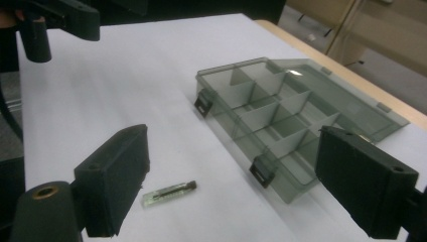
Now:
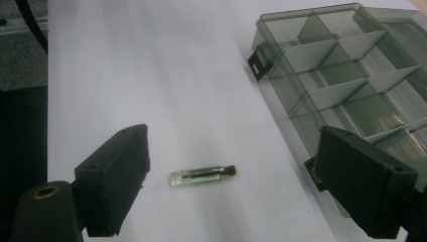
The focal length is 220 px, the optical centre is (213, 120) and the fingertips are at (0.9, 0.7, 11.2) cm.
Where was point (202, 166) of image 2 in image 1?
[168, 185]
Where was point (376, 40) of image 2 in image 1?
[282, 78]
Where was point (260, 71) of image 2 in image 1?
[204, 110]
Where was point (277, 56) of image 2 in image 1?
[214, 97]
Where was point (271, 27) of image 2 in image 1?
[207, 79]
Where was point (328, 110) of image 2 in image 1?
[262, 131]
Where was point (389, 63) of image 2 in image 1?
[296, 92]
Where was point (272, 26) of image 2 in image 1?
[208, 78]
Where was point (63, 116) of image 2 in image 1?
[40, 163]
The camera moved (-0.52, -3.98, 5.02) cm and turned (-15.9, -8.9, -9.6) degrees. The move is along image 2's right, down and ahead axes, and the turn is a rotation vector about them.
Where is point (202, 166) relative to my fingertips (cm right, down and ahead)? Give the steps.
Same point in image 1: (168, 185)
Lens distortion: small
Corrected for the turn = (168, 185) rotated by (15.9, 8.9, 9.6) degrees = (199, 117)
Parallax in y = 117 − 166 = -49 px
Pixels from centre = 117 − 120 = -3 px
Depth = (focal length × move down − pixels from centre × move ahead) / parallax = (220 × (-3.98) − (-3) × 5.02) / (-49) = (-875.6 − (-15.06)) / (-49) = -860.54 / (-49) = 17.6 cm
Right of the camera = (x − centre x) × depth / focal length = (202 − 213) × 17.6 / 220 = -0.9 cm
Down from the camera = (y − centre y) × depth / focal length = (166 − 120) × 17.6 / 220 = 3.7 cm
Offset = (right, down, depth) − fingertips = (-0.9, 3.7, 17.6) − (0.9, 0.7, 11.2) = (-1.8, 3.0, 6.4) cm
Between the fingers? no
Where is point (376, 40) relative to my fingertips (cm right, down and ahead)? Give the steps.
Same point in image 1: (282, 78)
Lens distortion: small
Corrected for the turn = (282, 78) rotated by (15.9, 8.9, 9.6) degrees = (344, 22)
Parallax in x = 344 − 376 = -32 px
Pixels from centre = 344 − 213 = 131 px
Depth = (focal length × move right − pixels from centre × move ahead) / parallax = (220 × (-0.52) − 131 × 5.02) / (-32) = (-114.4 − 657.62) / (-32) = -772.02 / (-32) = 24.1 cm
Right of the camera ≈ 18.1 cm
Down from the camera ≈ -8.9 cm
Offset = (right, down, depth) − fingertips = (18.1, -8.9, 24.1) − (0.9, 0.7, 11.2) = (17.2, -9.6, 12.9) cm
Between the fingers? no
